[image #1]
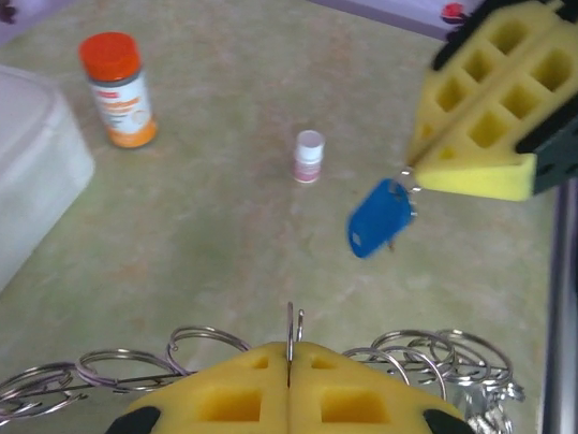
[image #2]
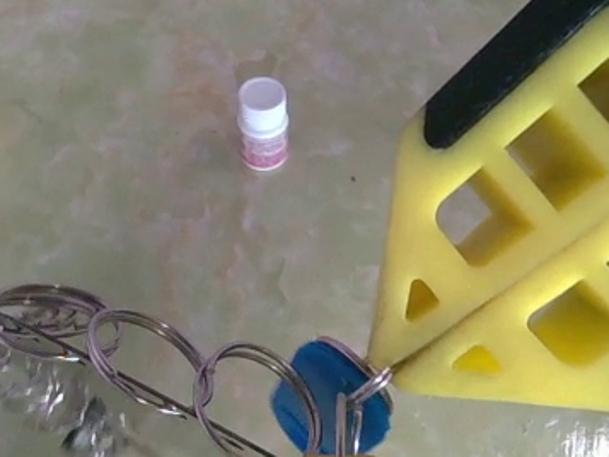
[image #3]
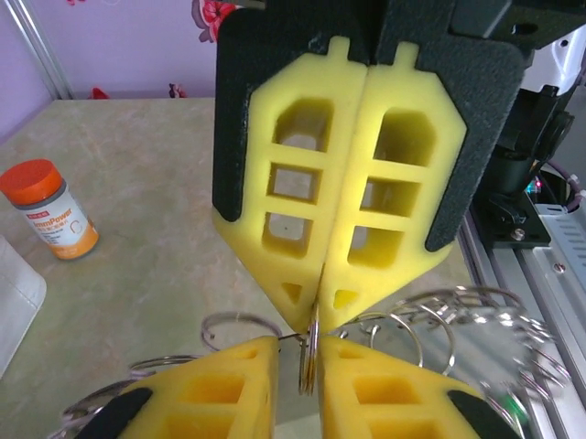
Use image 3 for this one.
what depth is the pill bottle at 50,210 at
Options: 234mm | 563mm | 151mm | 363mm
363mm
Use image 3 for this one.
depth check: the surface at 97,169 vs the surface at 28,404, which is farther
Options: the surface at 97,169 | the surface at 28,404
the surface at 97,169
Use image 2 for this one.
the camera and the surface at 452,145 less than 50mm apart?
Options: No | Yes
No
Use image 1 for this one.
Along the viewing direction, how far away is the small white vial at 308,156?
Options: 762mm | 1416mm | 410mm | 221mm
410mm
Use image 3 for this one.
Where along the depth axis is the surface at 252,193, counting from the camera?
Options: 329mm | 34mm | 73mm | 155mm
73mm
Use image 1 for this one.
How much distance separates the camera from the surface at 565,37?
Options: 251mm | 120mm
120mm
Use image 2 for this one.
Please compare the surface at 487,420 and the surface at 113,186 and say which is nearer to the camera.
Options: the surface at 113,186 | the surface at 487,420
the surface at 487,420
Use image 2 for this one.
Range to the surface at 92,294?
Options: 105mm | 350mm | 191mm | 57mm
350mm
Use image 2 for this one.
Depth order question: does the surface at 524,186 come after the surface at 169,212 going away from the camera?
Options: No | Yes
No
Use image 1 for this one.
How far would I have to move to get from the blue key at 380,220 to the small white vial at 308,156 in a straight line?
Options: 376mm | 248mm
248mm
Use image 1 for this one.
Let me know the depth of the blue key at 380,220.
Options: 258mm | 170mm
170mm
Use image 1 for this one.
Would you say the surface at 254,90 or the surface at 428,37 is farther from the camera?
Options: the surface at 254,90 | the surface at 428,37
the surface at 428,37
